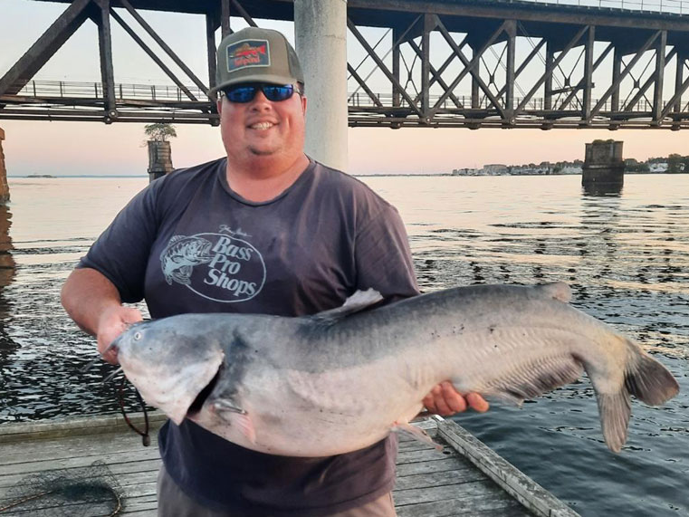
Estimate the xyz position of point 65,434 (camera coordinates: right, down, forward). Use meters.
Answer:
(-3.01, 1.90, 5.98)

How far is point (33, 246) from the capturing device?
27.8 m

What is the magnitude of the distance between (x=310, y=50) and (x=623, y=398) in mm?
5803

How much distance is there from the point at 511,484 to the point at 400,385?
314cm

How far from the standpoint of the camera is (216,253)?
2.45 metres

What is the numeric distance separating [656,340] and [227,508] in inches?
493

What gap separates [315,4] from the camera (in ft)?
22.4

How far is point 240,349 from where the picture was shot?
222cm

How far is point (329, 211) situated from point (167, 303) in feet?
2.83

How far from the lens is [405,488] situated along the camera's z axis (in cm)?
485

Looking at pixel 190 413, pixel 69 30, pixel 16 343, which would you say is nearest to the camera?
pixel 190 413

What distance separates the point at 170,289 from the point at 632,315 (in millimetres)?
14752

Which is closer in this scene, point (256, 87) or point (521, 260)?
point (256, 87)

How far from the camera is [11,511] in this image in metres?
4.41

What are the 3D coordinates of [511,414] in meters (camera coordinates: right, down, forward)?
(2.89, 2.69, 9.52)

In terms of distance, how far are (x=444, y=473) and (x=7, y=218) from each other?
46.9m

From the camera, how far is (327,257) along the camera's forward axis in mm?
2407

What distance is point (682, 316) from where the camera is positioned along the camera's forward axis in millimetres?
14526

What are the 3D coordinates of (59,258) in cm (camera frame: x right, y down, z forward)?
(-1224, 0, 2377)

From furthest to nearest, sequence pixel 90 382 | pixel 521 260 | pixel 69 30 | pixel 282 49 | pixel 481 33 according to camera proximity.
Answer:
pixel 481 33 → pixel 69 30 → pixel 521 260 → pixel 90 382 → pixel 282 49

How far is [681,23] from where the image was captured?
42893 mm

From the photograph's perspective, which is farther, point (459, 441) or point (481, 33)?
point (481, 33)
